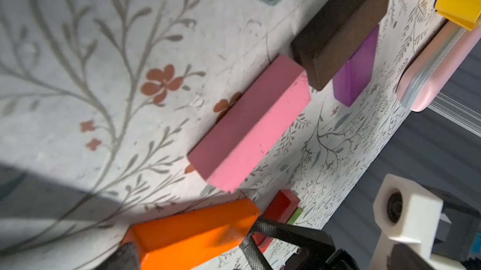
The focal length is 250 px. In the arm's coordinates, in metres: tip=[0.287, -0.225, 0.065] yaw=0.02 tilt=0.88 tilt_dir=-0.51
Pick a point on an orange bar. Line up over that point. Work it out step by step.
Orange bar: at (180, 240)
Where the gripper would land: (192, 173)
Error right in the image ~ -0.019 m
Error up in the image ~ -0.018 m
Image right, in the arm's axes = (cos(yaw), sin(yaw)) = (cos(0.02), sin(0.02)) = (1.000, 0.020)
Image up, in the arm's axes = (-sin(yaw), cos(yaw)) = (-0.020, 1.000)
Move = error right * image right + error up * image up = -0.019 * (1.000, 0.020) + (-0.018) * (-0.020, 1.000) = (-0.019, -0.018) m
New position = tip + move = (0.287, -0.225) + (-0.019, -0.018) = (0.268, -0.243) m
Length of the move = sqrt((-0.019)**2 + (-0.018)**2) = 0.026 m
Lined up before moving (within 0.02 m)? 0.026 >= 0.02, so no
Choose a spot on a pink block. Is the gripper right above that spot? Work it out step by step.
Pink block: at (232, 148)
Where the gripper would land: (192, 173)
Error right in the image ~ 0.015 m
Error up in the image ~ 0.019 m
Image right, in the arm's axes = (cos(yaw), sin(yaw)) = (cos(0.02), sin(0.02)) = (1.000, 0.020)
Image up, in the arm's axes = (-sin(yaw), cos(yaw)) = (-0.020, 1.000)
Move = error right * image right + error up * image up = 0.015 * (1.000, 0.020) + 0.019 * (-0.020, 1.000) = (0.015, 0.019) m
New position = tip + move = (0.287, -0.225) + (0.015, 0.019) = (0.302, -0.206) m
Length of the move = sqrt(0.015**2 + 0.019**2) = 0.024 m
Lined up (within 0.02 m)? 0.024 >= 0.02, so no
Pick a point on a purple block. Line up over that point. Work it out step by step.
Purple block: at (350, 81)
Where the gripper would land: (192, 173)
Error right in the image ~ 0.108 m
Error up in the image ~ -0.006 m (as if seen from straight overhead; perspective puts the point's pixel above the landing spot)
Image right, in the arm's axes = (cos(yaw), sin(yaw)) = (cos(0.02), sin(0.02)) = (1.000, 0.020)
Image up, in the arm's axes = (-sin(yaw), cos(yaw)) = (-0.020, 1.000)
Move = error right * image right + error up * image up = 0.108 * (1.000, 0.020) + (-0.006) * (-0.020, 1.000) = (0.108, -0.004) m
New position = tip + move = (0.287, -0.225) + (0.108, -0.004) = (0.395, -0.229) m
Length of the move = sqrt(0.108**2 + (-0.004)**2) = 0.108 m
Lined up before moving (within 0.02 m)? 0.108 >= 0.02, so no
